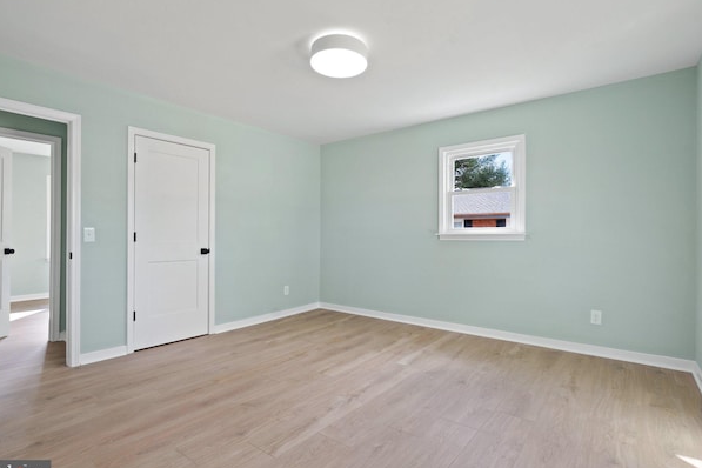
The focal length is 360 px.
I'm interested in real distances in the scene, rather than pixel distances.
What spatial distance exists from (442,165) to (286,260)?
2.44m

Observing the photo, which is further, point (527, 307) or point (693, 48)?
point (527, 307)

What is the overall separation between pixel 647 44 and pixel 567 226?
1573 millimetres

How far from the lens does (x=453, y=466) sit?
69.4 inches

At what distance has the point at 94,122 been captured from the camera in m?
3.15

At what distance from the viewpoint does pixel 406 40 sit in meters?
2.52

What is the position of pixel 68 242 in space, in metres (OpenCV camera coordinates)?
(-2.43, 0.08, 3.02)

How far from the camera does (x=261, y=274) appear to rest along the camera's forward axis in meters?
4.64

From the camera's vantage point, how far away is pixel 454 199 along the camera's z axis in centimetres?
429

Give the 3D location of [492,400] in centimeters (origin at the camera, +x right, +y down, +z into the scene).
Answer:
(97, 115, 246)

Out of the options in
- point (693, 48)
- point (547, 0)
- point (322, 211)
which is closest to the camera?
point (547, 0)

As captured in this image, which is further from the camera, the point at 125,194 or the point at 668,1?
the point at 125,194

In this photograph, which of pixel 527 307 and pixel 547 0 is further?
pixel 527 307

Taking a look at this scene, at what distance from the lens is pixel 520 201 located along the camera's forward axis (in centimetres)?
376

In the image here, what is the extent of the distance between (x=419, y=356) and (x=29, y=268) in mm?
6982

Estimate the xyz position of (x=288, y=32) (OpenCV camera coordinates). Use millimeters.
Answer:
(-423, -1364, 2405)

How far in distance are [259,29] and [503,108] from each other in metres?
2.71

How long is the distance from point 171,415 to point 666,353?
12.8 feet

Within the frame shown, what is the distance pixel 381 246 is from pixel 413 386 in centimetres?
238

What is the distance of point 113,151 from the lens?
3.27 meters

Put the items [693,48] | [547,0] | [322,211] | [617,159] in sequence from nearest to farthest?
[547,0] < [693,48] < [617,159] < [322,211]

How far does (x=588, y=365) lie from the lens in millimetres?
3113

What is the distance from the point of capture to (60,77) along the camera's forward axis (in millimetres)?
2950
